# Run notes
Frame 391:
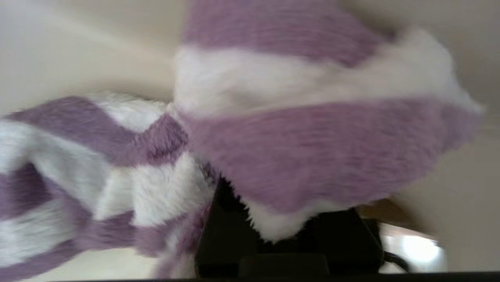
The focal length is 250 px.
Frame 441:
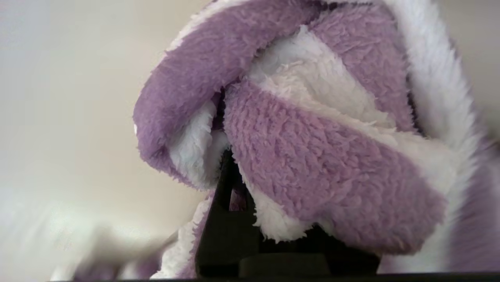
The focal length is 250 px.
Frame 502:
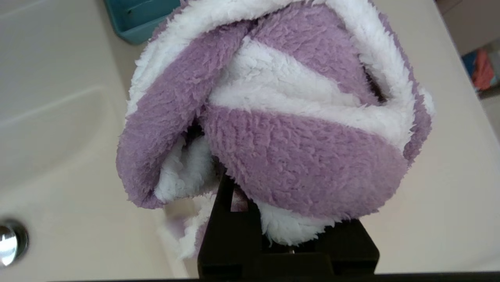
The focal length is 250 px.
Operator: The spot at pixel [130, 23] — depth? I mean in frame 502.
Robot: 32.6 centimetres
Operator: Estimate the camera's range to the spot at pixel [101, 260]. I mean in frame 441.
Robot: 18.4 centimetres
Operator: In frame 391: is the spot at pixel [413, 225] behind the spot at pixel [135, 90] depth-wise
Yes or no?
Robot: No
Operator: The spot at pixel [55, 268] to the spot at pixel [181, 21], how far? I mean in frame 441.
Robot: 19.5 centimetres
